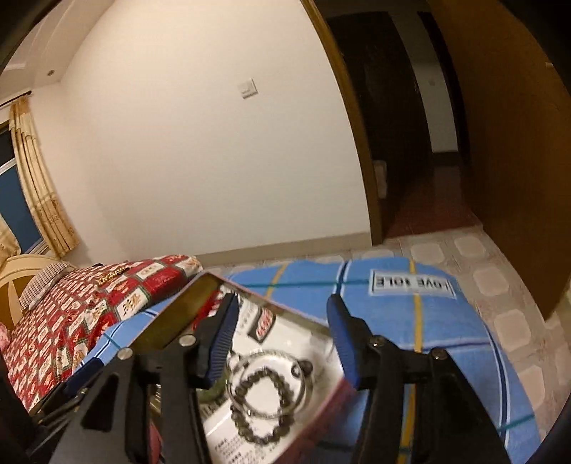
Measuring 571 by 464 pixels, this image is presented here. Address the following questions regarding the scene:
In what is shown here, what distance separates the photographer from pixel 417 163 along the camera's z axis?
215.0 centimetres

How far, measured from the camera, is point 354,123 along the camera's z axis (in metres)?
0.893

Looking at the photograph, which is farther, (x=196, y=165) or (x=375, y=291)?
(x=196, y=165)

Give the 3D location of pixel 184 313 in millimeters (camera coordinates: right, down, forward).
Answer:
(-112, 82, 234)

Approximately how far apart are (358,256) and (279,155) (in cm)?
71.6

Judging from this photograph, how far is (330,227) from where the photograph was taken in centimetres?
125.7

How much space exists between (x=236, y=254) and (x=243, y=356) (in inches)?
53.87

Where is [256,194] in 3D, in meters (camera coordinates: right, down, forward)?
(-0.127, -0.285, 1.239)

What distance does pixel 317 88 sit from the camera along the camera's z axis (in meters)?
0.838

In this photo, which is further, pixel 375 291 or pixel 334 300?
pixel 375 291

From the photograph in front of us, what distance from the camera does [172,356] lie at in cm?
6.5

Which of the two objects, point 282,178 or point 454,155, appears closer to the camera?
point 282,178

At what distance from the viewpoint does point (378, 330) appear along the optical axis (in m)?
0.158

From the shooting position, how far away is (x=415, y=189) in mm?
1662

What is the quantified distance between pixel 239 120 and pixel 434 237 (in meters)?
1.298

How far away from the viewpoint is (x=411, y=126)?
6.383 feet

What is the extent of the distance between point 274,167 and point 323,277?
99.9cm

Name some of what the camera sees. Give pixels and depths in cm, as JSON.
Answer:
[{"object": "white label", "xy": [413, 284], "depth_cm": 18.3}]
